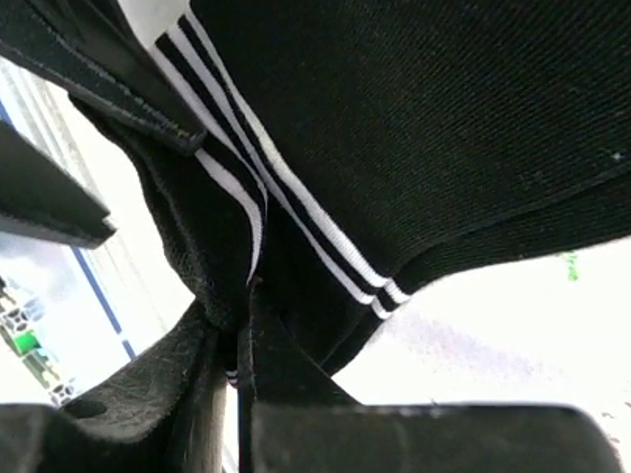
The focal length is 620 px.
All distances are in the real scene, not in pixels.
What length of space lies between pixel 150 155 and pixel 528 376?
93 millimetres

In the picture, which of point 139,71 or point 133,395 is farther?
point 139,71

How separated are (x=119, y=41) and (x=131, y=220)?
13.8 centimetres

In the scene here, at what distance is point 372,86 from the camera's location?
0.358ft

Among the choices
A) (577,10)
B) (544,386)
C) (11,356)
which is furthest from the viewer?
(11,356)

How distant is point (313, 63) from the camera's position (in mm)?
117

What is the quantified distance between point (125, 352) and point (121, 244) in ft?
0.360

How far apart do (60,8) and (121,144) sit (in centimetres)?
3.8

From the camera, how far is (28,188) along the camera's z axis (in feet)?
0.441

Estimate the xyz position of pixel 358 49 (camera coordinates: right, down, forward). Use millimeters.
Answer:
(7, -33, 107)

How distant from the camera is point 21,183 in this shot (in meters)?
0.133

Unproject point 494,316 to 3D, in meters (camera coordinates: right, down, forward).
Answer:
(0.034, 0.015, 0.122)

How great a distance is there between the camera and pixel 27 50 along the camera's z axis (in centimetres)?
10.8

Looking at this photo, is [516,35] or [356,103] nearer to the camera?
[516,35]

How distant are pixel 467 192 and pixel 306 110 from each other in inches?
1.51

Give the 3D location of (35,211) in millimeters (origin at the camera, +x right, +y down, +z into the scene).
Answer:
(-63, -6, 133)

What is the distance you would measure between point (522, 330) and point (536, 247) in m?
0.022

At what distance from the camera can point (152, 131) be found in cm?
13.3

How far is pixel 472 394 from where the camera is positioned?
140 millimetres

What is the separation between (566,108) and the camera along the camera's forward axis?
8.6 centimetres

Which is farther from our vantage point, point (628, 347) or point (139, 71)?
point (139, 71)

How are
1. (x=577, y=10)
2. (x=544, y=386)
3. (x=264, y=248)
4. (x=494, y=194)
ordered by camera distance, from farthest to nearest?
(x=264, y=248)
(x=544, y=386)
(x=494, y=194)
(x=577, y=10)

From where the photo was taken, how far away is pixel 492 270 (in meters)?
0.116
